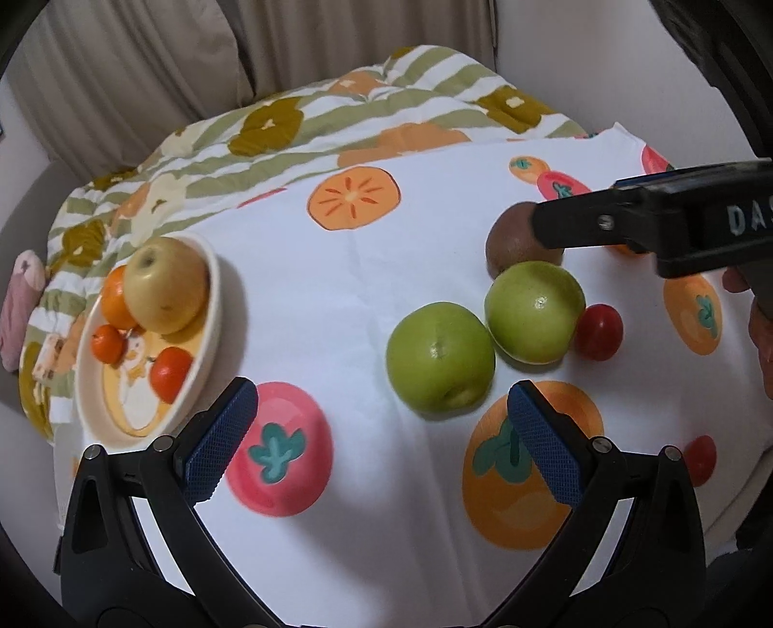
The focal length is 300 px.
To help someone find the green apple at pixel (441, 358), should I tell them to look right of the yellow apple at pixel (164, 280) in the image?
yes
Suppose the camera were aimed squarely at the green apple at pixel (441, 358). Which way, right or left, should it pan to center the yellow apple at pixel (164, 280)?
left
